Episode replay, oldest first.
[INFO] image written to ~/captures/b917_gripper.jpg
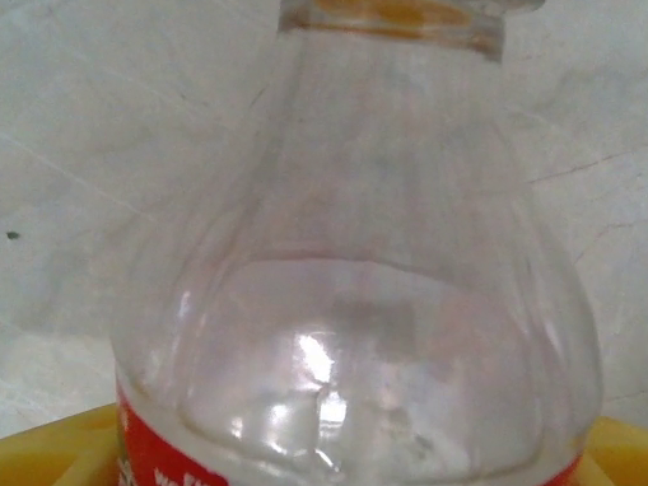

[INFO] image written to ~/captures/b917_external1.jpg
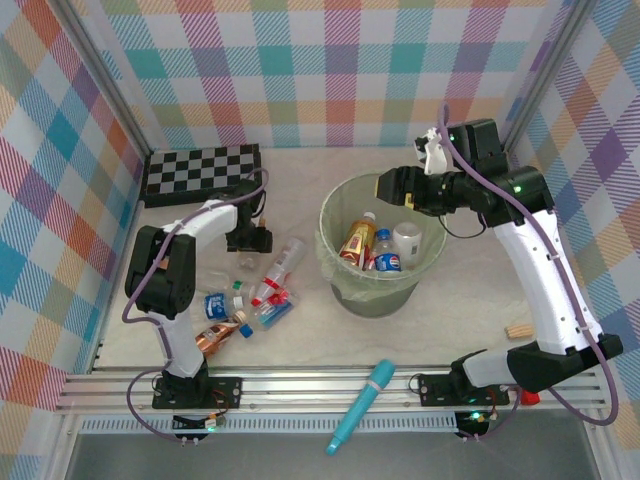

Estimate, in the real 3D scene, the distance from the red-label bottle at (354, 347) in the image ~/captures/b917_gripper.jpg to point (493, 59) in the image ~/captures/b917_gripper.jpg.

About 0.063 meters.

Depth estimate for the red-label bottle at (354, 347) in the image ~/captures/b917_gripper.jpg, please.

About 0.062 meters.

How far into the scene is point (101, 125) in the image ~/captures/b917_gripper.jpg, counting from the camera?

About 0.097 meters.

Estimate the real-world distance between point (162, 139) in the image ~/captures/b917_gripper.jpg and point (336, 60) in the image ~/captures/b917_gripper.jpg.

About 0.037 meters.

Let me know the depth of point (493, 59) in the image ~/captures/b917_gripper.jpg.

About 0.093 meters.

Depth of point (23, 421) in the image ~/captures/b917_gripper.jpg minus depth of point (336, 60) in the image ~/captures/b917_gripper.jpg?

About 0.023 meters.

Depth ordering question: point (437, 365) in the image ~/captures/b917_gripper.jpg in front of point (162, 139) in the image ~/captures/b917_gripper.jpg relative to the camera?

Yes.

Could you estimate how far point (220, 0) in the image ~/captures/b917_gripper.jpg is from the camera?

About 0.090 meters.

